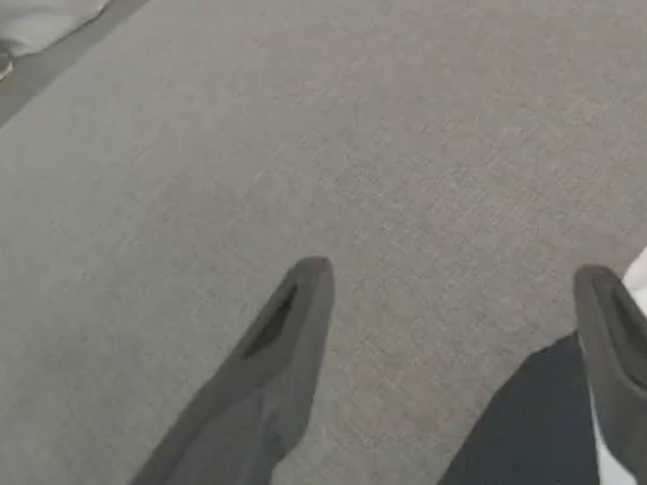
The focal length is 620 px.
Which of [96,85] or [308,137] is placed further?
[96,85]

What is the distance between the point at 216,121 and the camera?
1.259 ft

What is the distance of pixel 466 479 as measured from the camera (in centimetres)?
19.6

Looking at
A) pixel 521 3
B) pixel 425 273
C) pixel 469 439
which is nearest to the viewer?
pixel 469 439

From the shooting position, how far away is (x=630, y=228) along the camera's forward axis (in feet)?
0.739

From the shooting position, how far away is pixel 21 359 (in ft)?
1.122

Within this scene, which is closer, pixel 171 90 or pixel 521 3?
pixel 521 3

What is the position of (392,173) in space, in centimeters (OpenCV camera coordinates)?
(3.4, -3.4, 29.7)

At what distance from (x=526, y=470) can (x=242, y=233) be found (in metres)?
0.184

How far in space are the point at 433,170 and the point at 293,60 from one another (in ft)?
0.486

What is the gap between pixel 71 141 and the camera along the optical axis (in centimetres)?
44.4

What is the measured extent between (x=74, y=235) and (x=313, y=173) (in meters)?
0.154

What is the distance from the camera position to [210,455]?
2.99 inches

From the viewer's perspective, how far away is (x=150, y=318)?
1.031 ft

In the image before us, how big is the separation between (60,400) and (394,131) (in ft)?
0.675

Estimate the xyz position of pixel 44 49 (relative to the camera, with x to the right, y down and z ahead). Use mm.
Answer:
(-639, -450, 1521)

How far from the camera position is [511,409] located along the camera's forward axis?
0.202 m

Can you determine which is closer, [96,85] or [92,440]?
[92,440]

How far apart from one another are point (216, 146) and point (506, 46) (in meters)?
0.175

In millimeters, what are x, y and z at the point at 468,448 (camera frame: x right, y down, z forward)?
(49, 70, 205)

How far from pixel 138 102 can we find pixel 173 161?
0.081 meters

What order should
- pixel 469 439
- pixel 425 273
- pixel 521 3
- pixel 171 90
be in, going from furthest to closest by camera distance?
pixel 171 90 → pixel 521 3 → pixel 425 273 → pixel 469 439

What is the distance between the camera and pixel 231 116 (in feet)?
1.250
